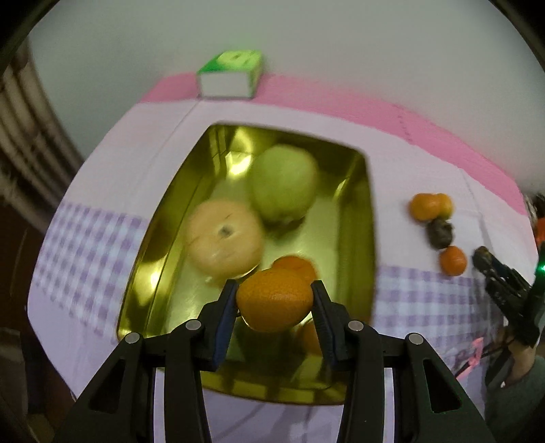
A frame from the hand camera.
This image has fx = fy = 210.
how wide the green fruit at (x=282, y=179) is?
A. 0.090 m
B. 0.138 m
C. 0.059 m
C
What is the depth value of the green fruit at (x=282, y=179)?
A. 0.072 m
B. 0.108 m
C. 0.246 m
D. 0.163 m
D
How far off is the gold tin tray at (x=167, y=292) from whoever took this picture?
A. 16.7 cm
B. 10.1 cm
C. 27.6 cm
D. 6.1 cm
A
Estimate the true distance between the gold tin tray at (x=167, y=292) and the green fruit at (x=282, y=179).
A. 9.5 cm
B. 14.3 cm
B
